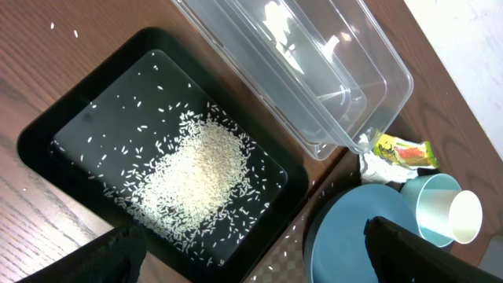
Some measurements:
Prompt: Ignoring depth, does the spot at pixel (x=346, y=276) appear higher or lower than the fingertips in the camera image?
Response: lower

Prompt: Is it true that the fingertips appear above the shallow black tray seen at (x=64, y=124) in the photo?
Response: no

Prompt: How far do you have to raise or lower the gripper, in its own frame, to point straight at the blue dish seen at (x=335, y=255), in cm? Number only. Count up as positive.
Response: -25.7

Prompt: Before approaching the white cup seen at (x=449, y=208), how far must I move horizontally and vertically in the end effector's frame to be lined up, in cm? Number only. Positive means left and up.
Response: [-28.2, -17.3]

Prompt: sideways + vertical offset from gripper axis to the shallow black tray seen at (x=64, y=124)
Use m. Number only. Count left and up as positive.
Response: [0.199, -0.028]

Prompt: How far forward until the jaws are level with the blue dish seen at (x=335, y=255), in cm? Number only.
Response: 20.4

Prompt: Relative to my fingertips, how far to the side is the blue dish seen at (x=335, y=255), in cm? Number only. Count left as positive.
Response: -12.8

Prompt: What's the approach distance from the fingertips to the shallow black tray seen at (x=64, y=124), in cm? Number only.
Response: 17.6

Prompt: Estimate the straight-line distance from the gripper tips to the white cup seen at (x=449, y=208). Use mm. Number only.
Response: 394

